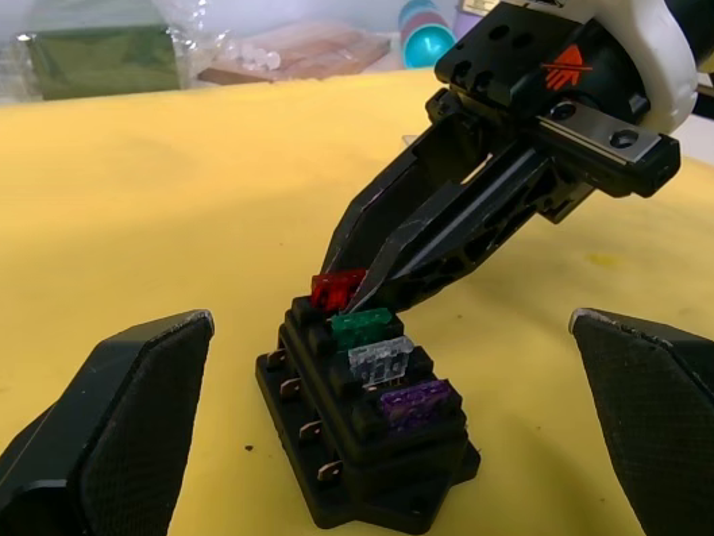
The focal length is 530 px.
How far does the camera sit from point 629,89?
156mm

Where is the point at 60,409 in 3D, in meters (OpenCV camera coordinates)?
(-0.036, 0.017, 0.062)

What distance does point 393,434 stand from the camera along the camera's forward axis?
5.29 inches

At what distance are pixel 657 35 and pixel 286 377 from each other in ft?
0.474

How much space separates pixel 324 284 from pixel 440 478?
0.066 metres

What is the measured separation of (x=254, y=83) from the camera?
0.511 metres

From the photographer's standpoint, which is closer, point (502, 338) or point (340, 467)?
point (340, 467)

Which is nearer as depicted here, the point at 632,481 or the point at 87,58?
the point at 632,481

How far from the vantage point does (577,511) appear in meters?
0.154

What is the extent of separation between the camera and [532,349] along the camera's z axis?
21.3 centimetres

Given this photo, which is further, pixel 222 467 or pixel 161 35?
pixel 161 35

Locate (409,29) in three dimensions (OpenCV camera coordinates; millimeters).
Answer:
(64, -291, 658)

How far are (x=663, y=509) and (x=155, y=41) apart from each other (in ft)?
1.421

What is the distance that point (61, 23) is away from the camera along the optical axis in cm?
38.0

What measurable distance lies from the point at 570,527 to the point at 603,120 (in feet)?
0.371

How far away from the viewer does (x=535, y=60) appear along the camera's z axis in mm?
156

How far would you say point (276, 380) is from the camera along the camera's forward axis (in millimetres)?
170

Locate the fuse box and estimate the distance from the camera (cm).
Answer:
(370, 452), 13.2 cm
